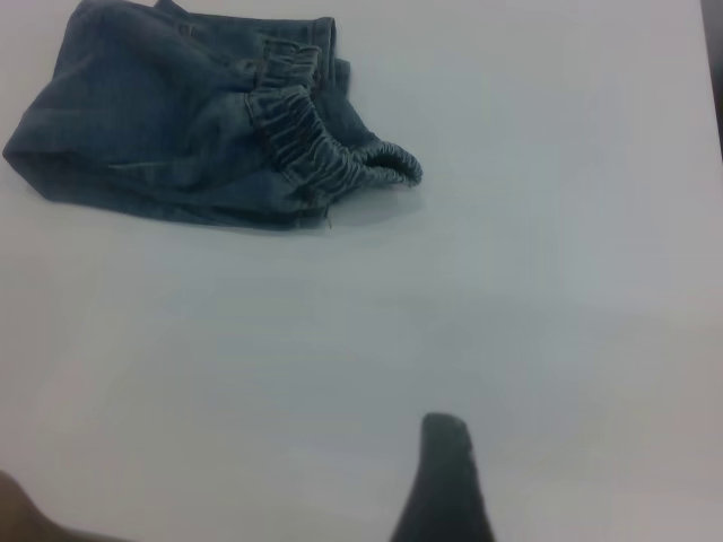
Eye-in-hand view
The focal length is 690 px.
1. Looking at this photo, what's the depth of the point at <69, 477>?
Options: 26.8 cm | 41.4 cm
41.4 cm
2. Looking at this photo, what's the depth of the point at <104, 436>?
Options: 145.2 cm | 42.8 cm | 23.2 cm | 78.8 cm
42.8 cm
3. Looking at this photo, what's the depth of the point at <705, 287>?
Options: 49.0 cm | 105.7 cm
49.0 cm
